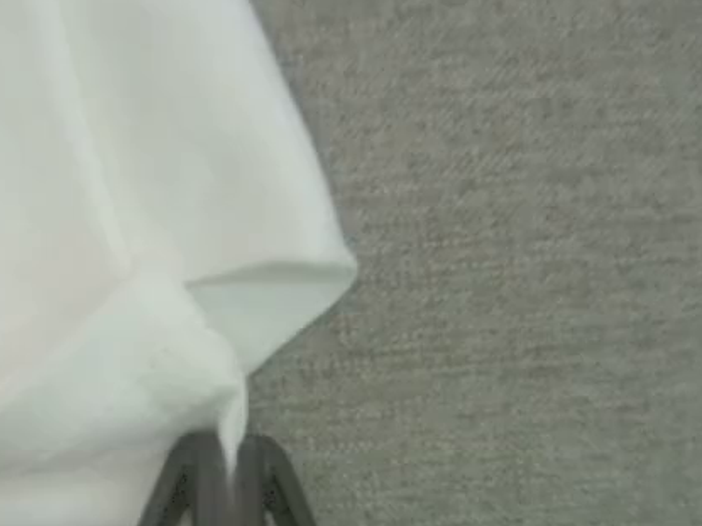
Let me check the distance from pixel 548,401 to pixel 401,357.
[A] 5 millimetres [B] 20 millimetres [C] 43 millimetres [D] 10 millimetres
[B] 20 millimetres

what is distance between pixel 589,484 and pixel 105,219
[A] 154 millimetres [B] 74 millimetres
[B] 74 millimetres

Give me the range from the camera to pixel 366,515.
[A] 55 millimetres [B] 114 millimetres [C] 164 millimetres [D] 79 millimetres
[B] 114 millimetres

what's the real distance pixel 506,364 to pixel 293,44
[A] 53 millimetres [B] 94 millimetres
[A] 53 millimetres

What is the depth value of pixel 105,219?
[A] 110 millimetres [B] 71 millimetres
[A] 110 millimetres

